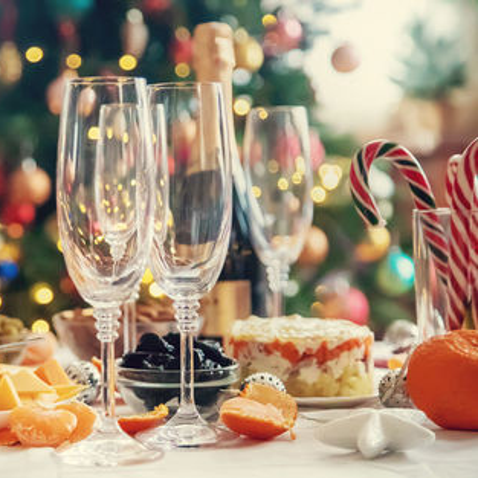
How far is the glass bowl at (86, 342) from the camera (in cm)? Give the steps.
Opposite edges: (56, 336), (175, 325)
Real span: about 10.2 cm
Span in pixels = sqrt((175 - 56)^2 + (336 - 325)^2) = 120 px
Focal length: about 1650 px
Depth = focal length * real span / span in pixels = 1650 * 10.2 / 120 = 140.2 cm
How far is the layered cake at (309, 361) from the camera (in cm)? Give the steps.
Opposite edges: (227, 350), (373, 350)
Real span: about 11.0 cm
Span in pixels = 373 - 227 = 146 px
Depth = focal length * real span / span in pixels = 1650 * 11.0 / 146 = 124.3 cm
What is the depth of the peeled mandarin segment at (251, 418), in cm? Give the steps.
Opposite edges: (219, 410), (291, 430)
Real span: about 5.0 cm
Span in pixels = sqrt((291 - 219)^2 + (430 - 410)^2) = 75 px
Depth = focal length * real span / span in pixels = 1650 * 5.0 / 75 = 110.0 cm
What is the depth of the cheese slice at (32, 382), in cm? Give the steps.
Opposite edges: (10, 370), (52, 390)
Real span: about 3.3 cm
Span in pixels = sqrt((52 - 10)^2 + (390 - 370)^2) = 47 px
Depth = focal length * real span / span in pixels = 1650 * 3.3 / 47 = 115.9 cm
